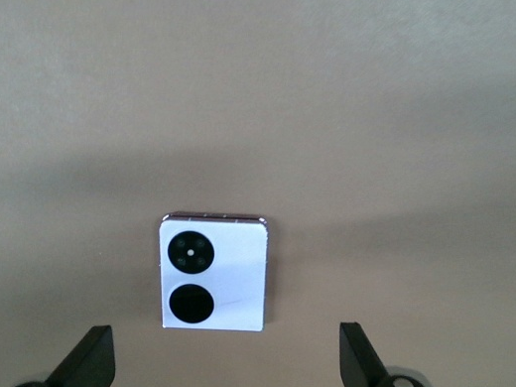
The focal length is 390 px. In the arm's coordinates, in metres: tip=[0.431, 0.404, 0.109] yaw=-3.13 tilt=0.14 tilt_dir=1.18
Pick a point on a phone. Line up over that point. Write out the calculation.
Phone: pixel (213, 254)
Where the gripper would land: (242, 247)
Error right in the image ≈ -0.019 m
Error up in the image ≈ -0.004 m
Image right, in the arm's axes = (cos(yaw), sin(yaw)) = (cos(-3.13), sin(-3.13)) = (-1.000, -0.012)
Image up, in the arm's axes = (-sin(yaw), cos(yaw)) = (0.012, -1.000)
Move = error right × image right + error up × image up = -0.019 × (-1.000, -0.012) + (-0.004) × (0.012, -1.000) = (0.019, 0.004) m
Target = tip + move = (0.431, 0.404) + (0.019, 0.004) = (0.450, 0.408) m
Distance to move = √(0.019² + 0.004²) = 0.019 m
Lined up before moving (within 0.02 m)? 0.019 < 0.02, so yes
